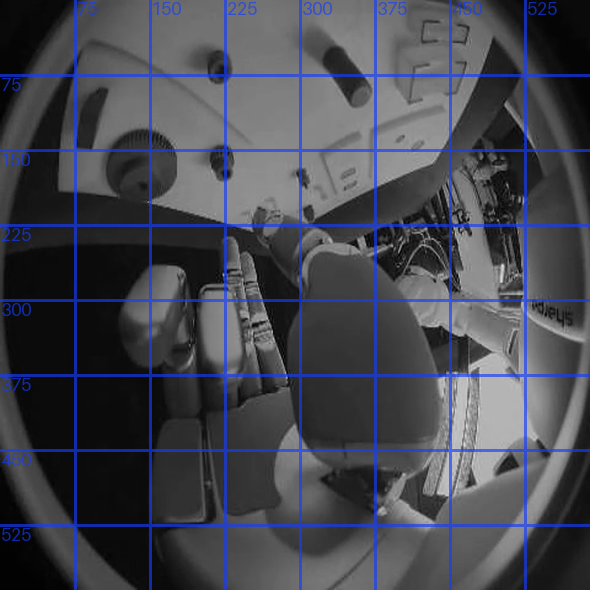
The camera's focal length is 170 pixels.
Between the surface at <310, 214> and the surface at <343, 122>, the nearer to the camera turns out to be the surface at <343, 122>.
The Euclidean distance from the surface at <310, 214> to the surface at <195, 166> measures 21 cm.
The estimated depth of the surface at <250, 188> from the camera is 19 cm.
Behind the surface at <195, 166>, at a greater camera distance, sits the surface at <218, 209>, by 8 cm.
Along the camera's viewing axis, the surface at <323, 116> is 12 cm out.
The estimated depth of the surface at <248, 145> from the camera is 13 cm.
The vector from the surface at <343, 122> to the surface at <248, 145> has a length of 10 cm.
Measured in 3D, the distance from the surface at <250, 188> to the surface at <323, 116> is 11 cm.
